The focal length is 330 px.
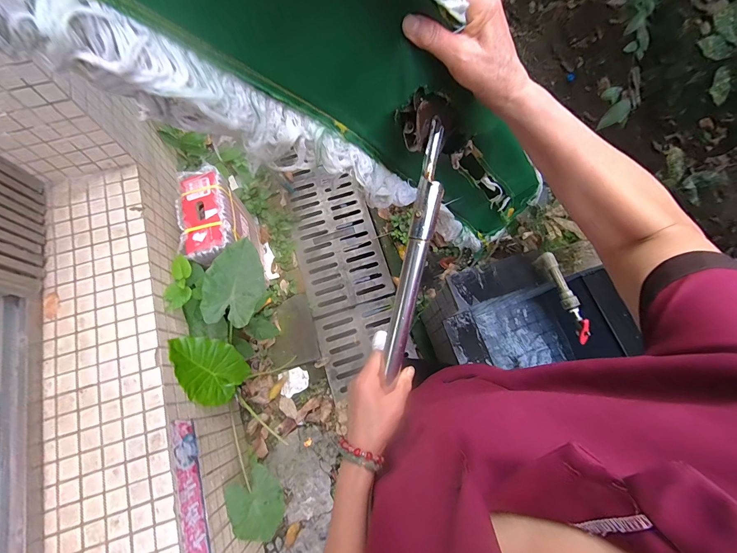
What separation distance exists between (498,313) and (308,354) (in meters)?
0.785

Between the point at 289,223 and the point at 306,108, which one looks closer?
the point at 306,108

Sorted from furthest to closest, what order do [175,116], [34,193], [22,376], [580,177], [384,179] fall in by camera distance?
[34,193] → [22,376] → [384,179] → [580,177] → [175,116]

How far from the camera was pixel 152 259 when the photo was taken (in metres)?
0.945

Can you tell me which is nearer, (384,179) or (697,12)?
(384,179)

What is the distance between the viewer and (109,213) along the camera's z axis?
3.168 feet

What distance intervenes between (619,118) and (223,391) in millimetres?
1499

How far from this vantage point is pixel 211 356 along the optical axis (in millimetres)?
989

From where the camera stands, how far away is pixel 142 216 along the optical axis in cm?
96.1

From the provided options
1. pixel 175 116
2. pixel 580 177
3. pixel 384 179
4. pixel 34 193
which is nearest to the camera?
pixel 175 116

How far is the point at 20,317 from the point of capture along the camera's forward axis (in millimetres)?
839

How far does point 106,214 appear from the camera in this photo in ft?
3.160

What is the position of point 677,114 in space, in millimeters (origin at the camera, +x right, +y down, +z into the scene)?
(1437, -753, 1525)

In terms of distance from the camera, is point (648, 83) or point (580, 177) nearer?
point (580, 177)

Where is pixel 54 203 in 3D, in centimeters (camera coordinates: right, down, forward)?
(-92.3, -21.5, 96.1)

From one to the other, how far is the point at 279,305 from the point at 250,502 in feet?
2.247

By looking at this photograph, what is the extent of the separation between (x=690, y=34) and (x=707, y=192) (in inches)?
31.89

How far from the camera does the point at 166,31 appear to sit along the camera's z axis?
8.98 inches

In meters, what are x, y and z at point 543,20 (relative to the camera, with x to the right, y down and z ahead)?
(0.941, -1.374, 1.759)

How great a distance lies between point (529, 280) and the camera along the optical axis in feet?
3.202

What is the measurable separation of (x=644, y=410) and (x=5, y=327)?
1251 mm

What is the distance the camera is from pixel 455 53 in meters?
0.285

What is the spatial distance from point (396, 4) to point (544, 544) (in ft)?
1.303
